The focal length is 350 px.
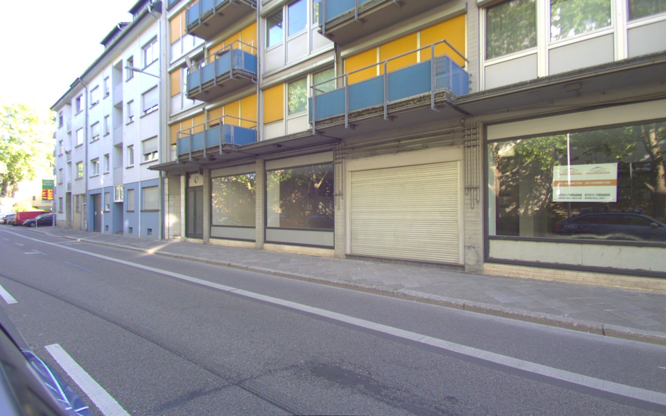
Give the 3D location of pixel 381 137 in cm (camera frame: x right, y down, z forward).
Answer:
(147, -188, 956)

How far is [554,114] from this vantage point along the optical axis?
6976mm

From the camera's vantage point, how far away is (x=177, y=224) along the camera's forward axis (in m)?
18.8

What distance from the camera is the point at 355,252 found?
33.6ft

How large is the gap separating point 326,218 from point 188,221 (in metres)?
8.20

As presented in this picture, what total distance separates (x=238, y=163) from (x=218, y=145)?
176cm

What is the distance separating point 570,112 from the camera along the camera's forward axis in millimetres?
6823

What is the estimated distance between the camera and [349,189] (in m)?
10.4

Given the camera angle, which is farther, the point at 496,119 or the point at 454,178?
the point at 454,178

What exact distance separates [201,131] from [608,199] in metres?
15.3

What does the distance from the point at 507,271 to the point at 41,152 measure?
92236mm

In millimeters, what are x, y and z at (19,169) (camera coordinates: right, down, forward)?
(-65022, -7604, 72991)

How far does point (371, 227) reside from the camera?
9.87 meters

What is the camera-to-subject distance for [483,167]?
781 centimetres

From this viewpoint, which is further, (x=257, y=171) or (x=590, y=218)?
(x=590, y=218)

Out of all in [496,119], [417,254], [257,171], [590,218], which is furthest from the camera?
[590,218]

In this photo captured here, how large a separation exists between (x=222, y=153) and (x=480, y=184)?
8.71 meters

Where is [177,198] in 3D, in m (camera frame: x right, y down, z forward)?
(-8.15, -0.47, 18.79)

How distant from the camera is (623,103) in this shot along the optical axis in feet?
20.5

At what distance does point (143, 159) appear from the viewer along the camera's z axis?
21.1 meters

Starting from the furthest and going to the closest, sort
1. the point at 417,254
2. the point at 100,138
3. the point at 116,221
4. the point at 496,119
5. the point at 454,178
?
the point at 100,138 > the point at 116,221 > the point at 417,254 > the point at 454,178 > the point at 496,119

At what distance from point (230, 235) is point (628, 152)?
13.6 meters

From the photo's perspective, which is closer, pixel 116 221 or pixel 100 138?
pixel 116 221
